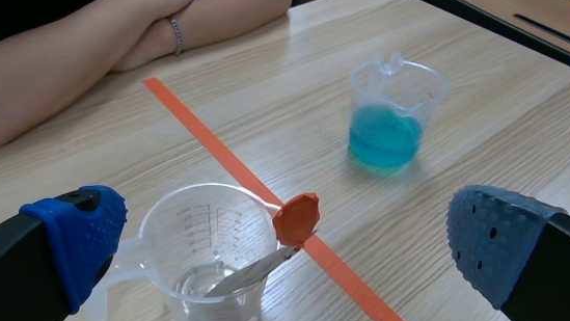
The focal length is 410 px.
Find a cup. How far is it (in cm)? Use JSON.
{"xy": [390, 83], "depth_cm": 44.9}
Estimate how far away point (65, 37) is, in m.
0.45
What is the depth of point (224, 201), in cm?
29.9
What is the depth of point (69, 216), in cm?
8.8
